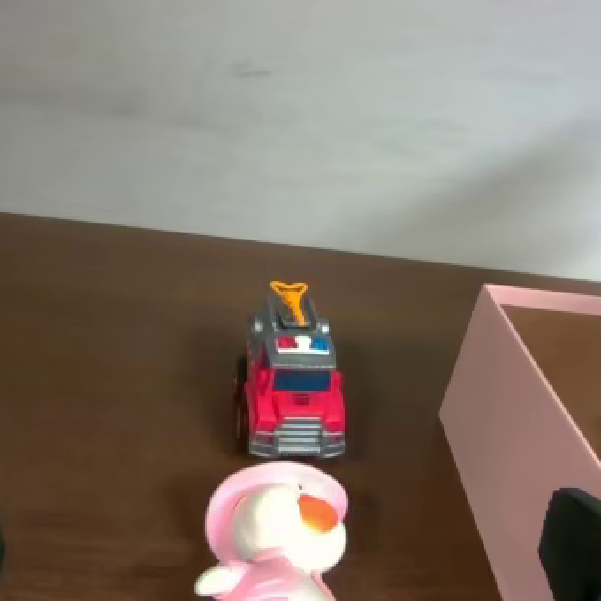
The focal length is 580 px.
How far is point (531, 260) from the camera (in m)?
0.63
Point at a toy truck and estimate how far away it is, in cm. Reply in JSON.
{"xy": [287, 377], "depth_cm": 31.3}
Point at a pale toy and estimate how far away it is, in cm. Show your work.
Location: (280, 502)
Edge pixels: (213, 548), (343, 548)
Size in pixels = 343 - 213 = 130 px
Actual size ≈ 5.8 cm
Depth = focal length · actual size / size in pixels = 580 · 5.8 / 130 = 25.9 cm
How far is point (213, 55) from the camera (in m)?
0.54
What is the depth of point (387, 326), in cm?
49.9
